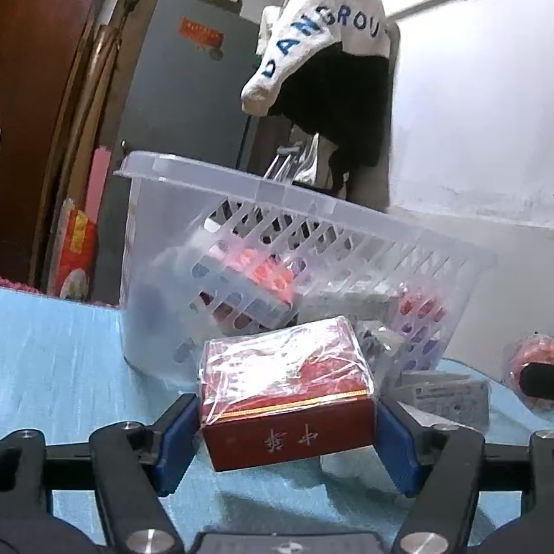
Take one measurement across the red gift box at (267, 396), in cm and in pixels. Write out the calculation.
Actual size ~ 5.1 cm
Edge pixels: (202, 409), (371, 378)
Size in pixels = sqrt((371 - 202)**2 + (409 - 378)**2) = 172 px
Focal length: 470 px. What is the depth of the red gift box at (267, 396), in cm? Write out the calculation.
Depth = focal length * actual size / size in pixels = 470 * 5.1 / 172 = 13.9 cm
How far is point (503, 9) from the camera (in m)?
0.99
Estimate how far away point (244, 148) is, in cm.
280.6
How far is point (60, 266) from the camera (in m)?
2.32
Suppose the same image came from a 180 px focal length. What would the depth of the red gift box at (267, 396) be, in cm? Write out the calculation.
Depth = focal length * actual size / size in pixels = 180 * 5.1 / 172 = 5.3 cm
